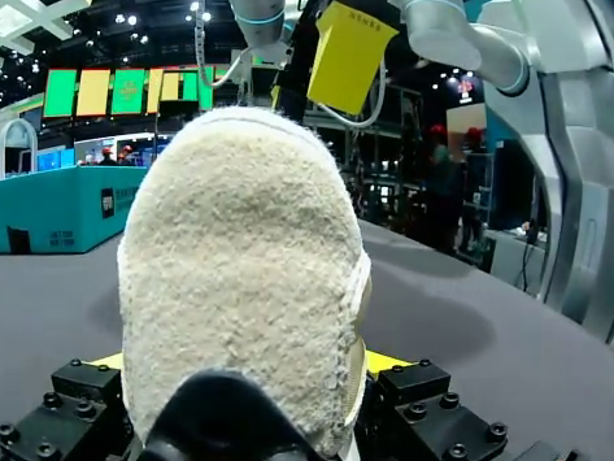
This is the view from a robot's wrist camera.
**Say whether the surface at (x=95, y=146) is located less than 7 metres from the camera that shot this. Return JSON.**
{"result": true}

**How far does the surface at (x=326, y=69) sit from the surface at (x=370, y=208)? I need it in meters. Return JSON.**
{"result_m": 2.85}

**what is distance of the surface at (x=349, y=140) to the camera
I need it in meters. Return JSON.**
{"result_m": 2.56}

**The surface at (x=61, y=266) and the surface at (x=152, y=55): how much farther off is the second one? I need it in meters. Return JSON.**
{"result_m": 3.65}

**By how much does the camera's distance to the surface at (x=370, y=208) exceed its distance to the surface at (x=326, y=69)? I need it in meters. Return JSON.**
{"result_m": 2.77}

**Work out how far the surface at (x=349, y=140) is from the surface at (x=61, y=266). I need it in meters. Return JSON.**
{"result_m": 2.59}

